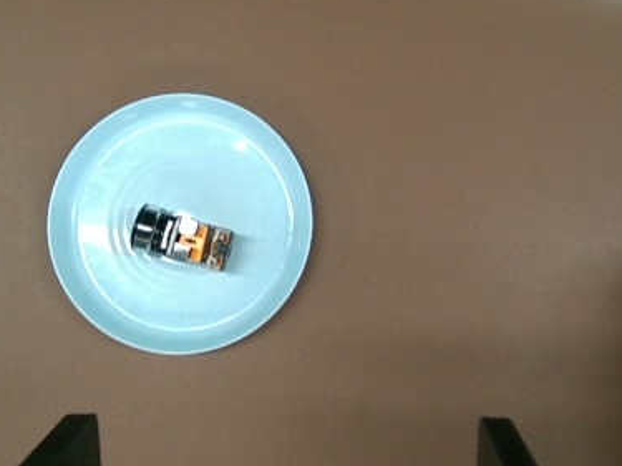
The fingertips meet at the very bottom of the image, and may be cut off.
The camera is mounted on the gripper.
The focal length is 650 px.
To line the gripper up with the light blue plate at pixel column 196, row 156 in its own frame, it must move 74 mm up.
In this image, the light blue plate sits on the gripper's left.
The approach-axis offset between the TCP and the light blue plate is 320 mm.
